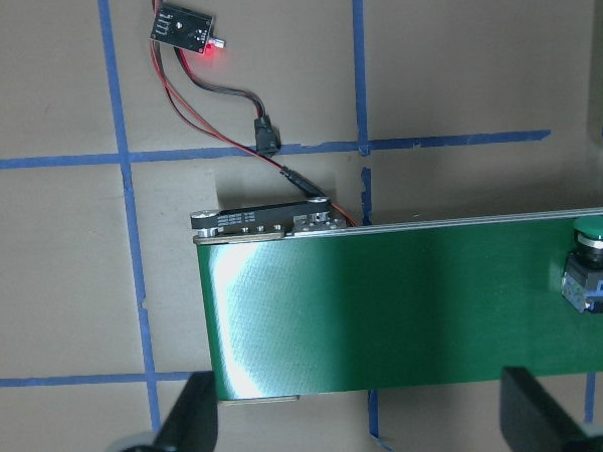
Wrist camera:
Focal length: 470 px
### Find the offset of the green button at x=595, y=226 from the fingertip point, expressed in the gripper frame. No need to be exact. Say it as you would aloud.
Right: twenty-two centimetres; up: two centimetres; forward: twenty-four centimetres

